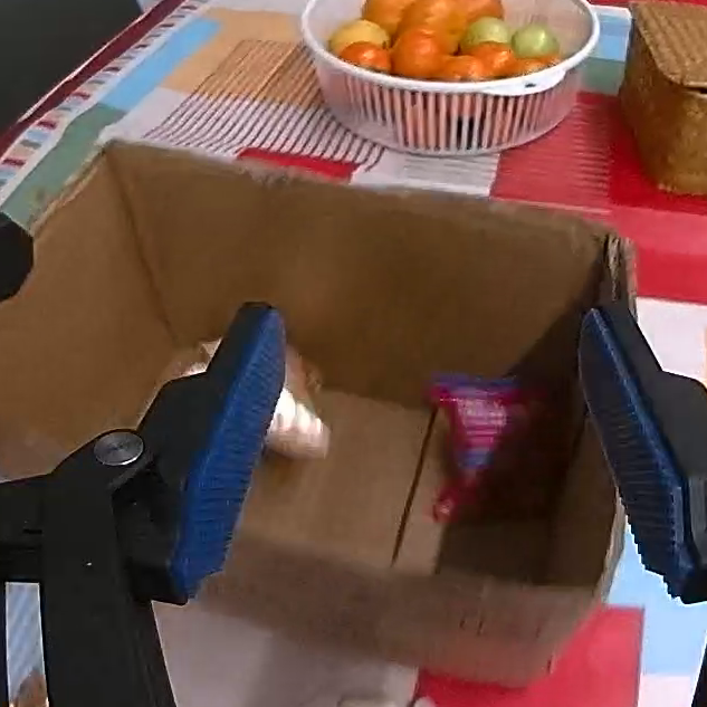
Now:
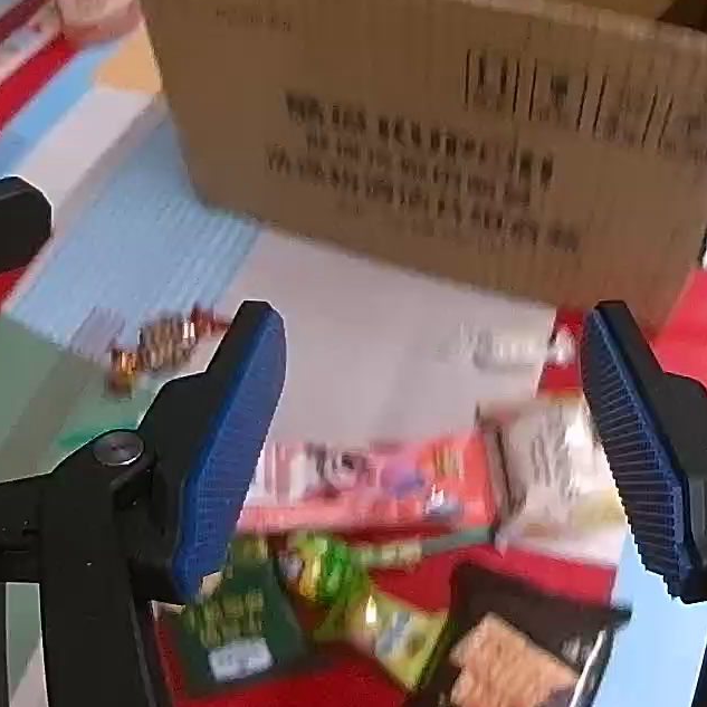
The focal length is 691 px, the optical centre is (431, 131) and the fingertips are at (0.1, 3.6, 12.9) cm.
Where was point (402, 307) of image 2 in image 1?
[250, 658]
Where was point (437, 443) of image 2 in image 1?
out of view
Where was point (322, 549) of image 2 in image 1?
out of view
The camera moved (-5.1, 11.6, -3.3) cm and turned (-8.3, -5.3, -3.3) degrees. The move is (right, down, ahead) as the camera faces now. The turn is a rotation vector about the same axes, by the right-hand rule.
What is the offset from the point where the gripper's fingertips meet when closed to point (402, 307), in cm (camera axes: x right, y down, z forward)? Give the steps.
Same point in image 1: (250, 658)
Lens distortion: too large to triangulate
Estimated depth: about 29.6 cm
Right of the camera: about -1.3 cm
Down from the camera: about 7.8 cm
From the fingertips = (right, down, depth) - fingertips = (-1.3, 7.8, 29.6) - (0.1, 3.6, 12.9) = (-1.4, 4.2, 16.7) cm
If I closed now, would that point be between the fingertips? no
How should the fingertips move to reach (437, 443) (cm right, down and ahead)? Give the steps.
Same point in image 1: out of view, so can't triangulate
Estimated depth: about 24.0 cm
Right of the camera: about 0.2 cm
Down from the camera: about 11.7 cm
From the fingertips = (right, down, depth) - fingertips = (0.2, 11.7, 24.0) - (0.1, 3.6, 12.9) = (0.1, 8.1, 11.1) cm
If I closed now, would that point be between the fingertips? no
